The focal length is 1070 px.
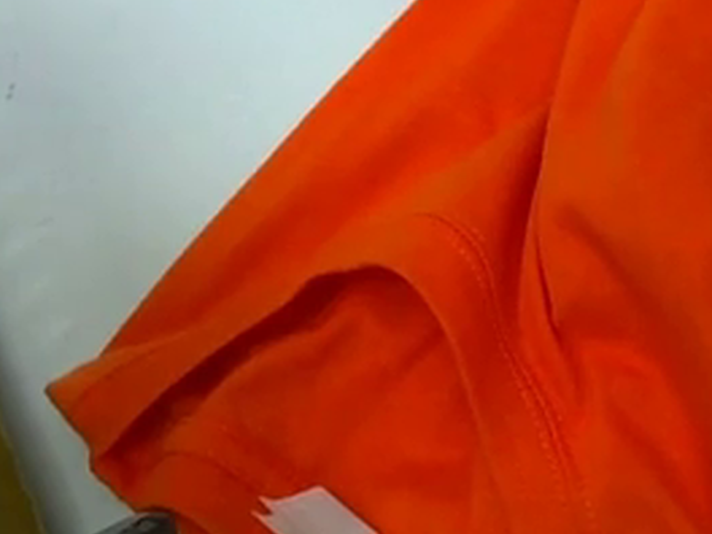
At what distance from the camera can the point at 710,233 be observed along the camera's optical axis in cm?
25.2

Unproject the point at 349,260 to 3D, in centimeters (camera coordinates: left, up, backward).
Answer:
(0.1, 0.1, -30.4)

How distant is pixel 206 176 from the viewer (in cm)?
36.7

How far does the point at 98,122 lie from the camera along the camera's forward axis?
385 millimetres

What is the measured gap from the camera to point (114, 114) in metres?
0.384

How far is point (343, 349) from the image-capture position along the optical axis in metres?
0.321

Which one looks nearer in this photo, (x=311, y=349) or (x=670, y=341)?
(x=670, y=341)

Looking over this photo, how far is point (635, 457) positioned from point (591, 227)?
0.062m

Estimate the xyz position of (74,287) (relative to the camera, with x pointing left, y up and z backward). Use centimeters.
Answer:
(9.2, -0.8, -37.2)

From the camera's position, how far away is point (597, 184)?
0.890ft

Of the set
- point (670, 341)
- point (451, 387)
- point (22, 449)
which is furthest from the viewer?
point (22, 449)

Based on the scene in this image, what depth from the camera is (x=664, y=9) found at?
0.925 ft

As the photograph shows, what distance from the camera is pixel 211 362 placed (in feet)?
1.088

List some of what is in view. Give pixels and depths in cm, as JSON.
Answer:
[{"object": "small white tag", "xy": [314, 524], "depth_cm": 30.5}]

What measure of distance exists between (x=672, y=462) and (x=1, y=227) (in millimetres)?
242

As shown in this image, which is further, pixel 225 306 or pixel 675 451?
pixel 225 306

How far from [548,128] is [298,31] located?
0.356 feet

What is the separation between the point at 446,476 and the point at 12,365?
0.518ft
